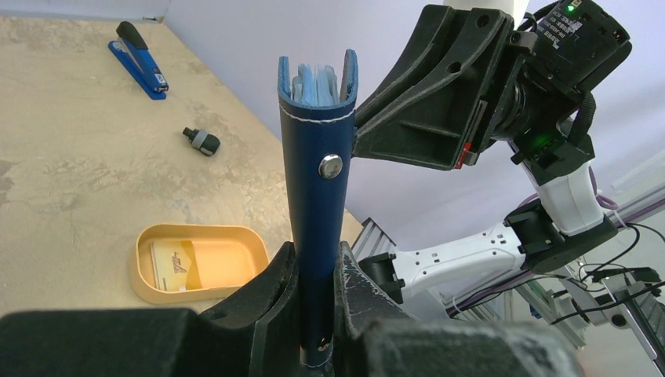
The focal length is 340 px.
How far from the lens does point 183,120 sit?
66.2 centimetres

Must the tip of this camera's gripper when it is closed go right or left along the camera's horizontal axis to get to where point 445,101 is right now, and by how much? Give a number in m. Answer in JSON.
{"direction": "right", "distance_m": 0.077}

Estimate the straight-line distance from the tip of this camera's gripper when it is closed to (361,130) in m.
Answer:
0.08

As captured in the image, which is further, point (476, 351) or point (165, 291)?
point (165, 291)

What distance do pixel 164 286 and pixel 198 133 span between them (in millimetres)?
294

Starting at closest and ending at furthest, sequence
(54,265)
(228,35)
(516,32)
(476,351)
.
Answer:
(476,351), (516,32), (54,265), (228,35)

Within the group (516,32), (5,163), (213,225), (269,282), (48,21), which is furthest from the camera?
(48,21)

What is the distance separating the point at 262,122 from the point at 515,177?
603 mm

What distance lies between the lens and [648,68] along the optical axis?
603 millimetres

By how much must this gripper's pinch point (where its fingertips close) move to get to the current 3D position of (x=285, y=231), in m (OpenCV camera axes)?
(-0.093, 0.052, 0.512)

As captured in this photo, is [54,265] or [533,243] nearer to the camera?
[54,265]

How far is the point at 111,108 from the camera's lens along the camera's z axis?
56.9 cm

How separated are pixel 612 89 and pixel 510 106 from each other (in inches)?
22.07

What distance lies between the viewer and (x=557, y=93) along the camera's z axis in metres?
0.28

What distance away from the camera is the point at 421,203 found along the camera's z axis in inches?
31.48

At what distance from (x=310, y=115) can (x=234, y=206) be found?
568 mm

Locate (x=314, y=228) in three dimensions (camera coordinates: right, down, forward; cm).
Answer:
(-0.6, 1.0, 9.6)

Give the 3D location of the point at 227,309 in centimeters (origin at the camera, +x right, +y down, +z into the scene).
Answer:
(-2.4, 2.6, 7.4)

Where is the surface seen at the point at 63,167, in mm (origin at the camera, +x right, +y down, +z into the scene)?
(-376, -33, 457)

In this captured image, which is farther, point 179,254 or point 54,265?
point 179,254

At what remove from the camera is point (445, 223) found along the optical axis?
797mm

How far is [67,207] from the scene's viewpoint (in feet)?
1.41

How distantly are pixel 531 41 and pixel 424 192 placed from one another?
59.8 centimetres

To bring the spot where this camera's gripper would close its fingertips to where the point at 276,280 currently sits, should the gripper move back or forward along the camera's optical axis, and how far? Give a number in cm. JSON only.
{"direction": "back", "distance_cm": 5.3}

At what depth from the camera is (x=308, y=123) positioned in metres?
0.08

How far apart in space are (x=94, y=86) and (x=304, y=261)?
0.65m

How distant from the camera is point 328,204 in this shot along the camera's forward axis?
92 millimetres
